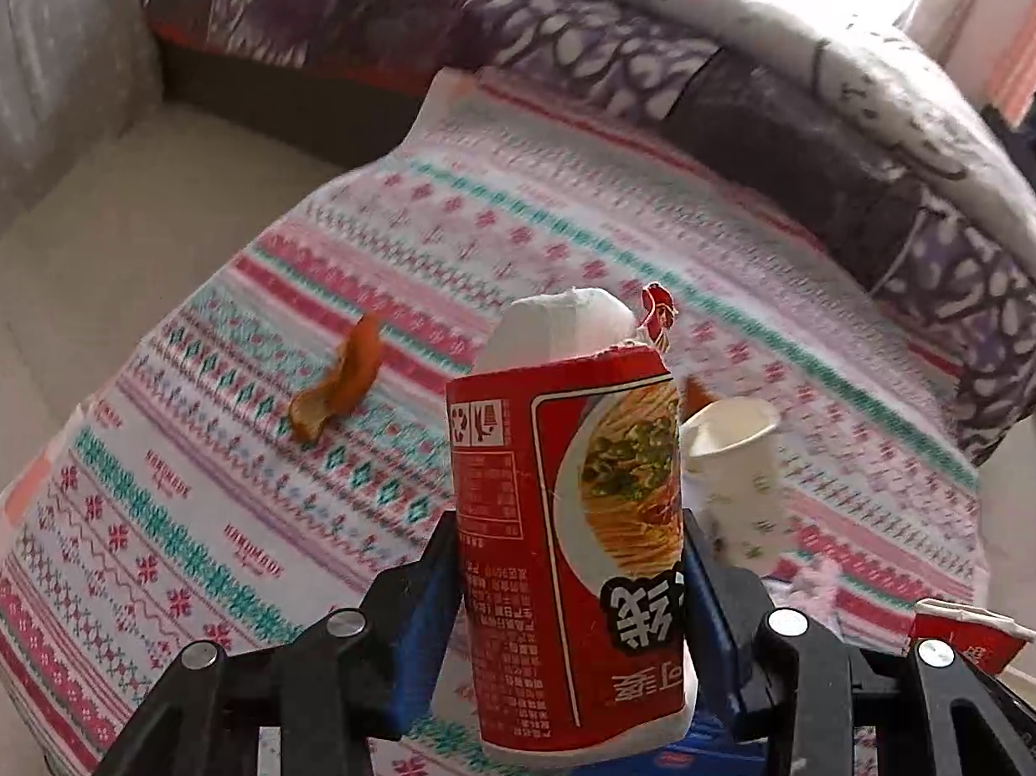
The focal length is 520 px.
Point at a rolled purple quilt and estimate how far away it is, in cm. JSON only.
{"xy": [745, 63], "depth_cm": 44.9}
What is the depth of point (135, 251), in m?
0.597
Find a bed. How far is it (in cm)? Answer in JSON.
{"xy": [578, 197], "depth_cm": 38.7}
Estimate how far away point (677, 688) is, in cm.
9.2
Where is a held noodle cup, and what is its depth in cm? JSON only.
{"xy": [578, 539], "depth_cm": 8.9}
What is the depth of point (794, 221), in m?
0.446
